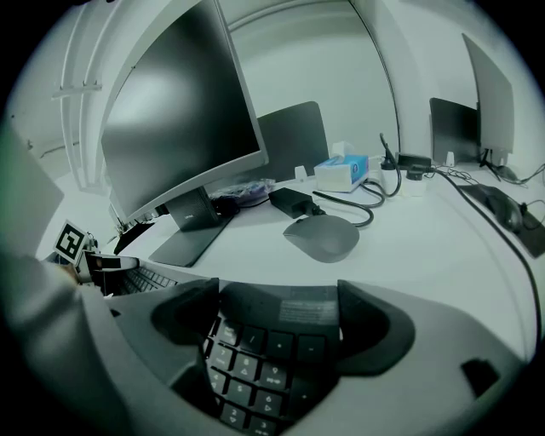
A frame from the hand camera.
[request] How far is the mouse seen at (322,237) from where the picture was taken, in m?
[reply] Roughly 0.146 m.
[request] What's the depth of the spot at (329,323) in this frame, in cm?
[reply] Roughly 7.2 cm.
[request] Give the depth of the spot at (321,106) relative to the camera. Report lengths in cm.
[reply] Roughly 41.2 cm.
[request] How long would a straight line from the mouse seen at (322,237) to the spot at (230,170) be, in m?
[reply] Roughly 0.137 m.
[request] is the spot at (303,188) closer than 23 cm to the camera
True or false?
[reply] False.
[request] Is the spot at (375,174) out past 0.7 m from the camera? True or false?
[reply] False.
